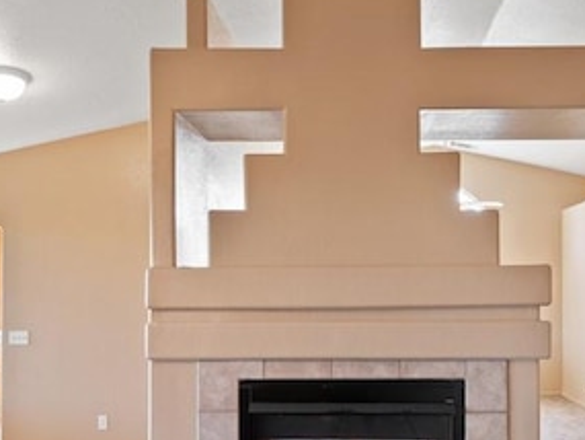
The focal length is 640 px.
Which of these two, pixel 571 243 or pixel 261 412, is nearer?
pixel 261 412

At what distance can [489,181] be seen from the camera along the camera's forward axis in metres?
8.73

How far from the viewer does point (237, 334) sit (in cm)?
270

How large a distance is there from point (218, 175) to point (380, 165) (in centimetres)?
160

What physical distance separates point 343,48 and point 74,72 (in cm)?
210

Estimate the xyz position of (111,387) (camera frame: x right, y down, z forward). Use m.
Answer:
(-1.51, 1.43, 5.39)

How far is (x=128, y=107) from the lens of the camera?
5117mm

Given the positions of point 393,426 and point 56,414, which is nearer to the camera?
point 393,426

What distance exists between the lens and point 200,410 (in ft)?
8.86

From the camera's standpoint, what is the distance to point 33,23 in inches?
138

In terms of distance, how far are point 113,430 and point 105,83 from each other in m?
2.80

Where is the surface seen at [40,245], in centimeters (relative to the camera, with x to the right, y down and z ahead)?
(-211, 25, 563)

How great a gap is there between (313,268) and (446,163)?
2.38 ft

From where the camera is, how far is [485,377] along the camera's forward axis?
101 inches

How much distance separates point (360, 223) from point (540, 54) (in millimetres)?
1052

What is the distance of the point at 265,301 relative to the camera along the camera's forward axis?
270 centimetres

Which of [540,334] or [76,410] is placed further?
[76,410]

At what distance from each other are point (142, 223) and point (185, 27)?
91.7 inches

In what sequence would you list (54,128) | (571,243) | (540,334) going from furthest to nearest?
1. (571,243)
2. (54,128)
3. (540,334)

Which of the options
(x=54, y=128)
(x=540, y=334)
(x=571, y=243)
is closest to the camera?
(x=540, y=334)

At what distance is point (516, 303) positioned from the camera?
2.56m

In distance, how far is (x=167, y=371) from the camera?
275 cm

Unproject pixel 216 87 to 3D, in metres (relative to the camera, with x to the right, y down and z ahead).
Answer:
(-0.31, -0.55, 2.87)
